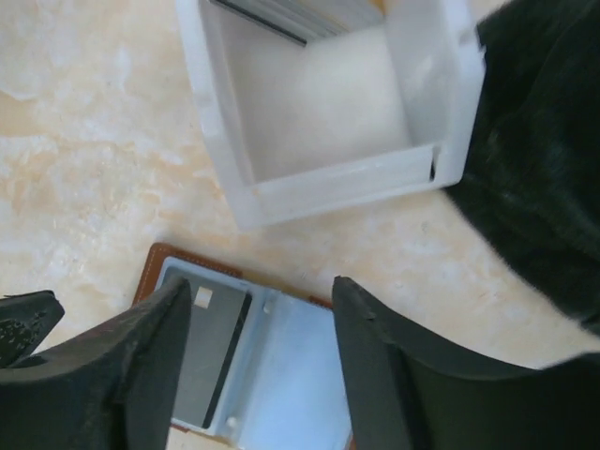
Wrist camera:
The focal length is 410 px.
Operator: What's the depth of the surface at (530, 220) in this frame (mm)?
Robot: 211
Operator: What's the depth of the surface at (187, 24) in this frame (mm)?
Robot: 171
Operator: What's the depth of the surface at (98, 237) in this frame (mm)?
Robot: 246
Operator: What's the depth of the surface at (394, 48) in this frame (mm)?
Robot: 246
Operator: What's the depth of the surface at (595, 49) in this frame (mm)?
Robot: 178
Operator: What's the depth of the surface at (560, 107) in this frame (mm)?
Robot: 182
